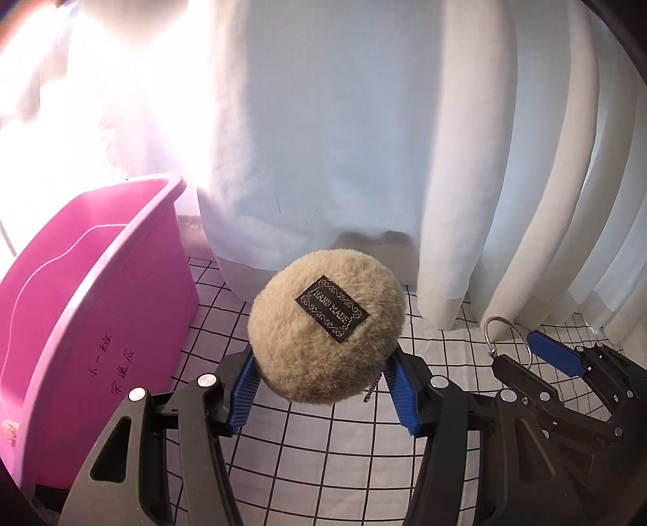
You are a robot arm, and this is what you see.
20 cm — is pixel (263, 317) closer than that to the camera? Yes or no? yes
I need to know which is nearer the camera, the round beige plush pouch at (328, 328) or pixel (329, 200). the round beige plush pouch at (328, 328)
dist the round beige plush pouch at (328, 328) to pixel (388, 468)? 22.0 cm
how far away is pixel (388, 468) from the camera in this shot 19.2 cm
